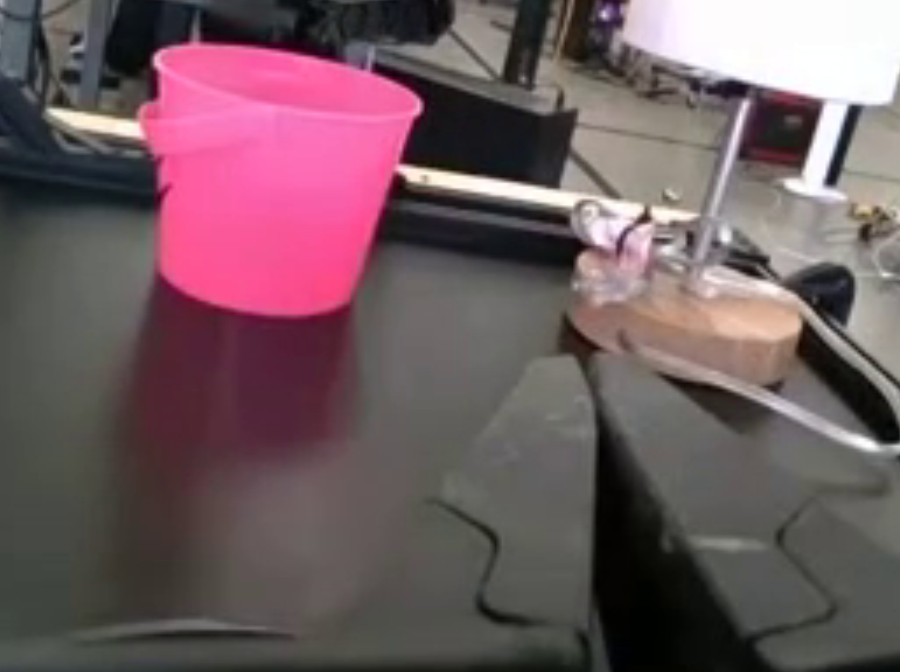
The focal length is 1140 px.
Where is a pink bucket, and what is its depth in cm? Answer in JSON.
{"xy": [271, 124], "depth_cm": 55.0}
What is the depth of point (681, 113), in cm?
586.0
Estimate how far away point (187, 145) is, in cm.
56.9
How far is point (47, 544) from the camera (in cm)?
37.5
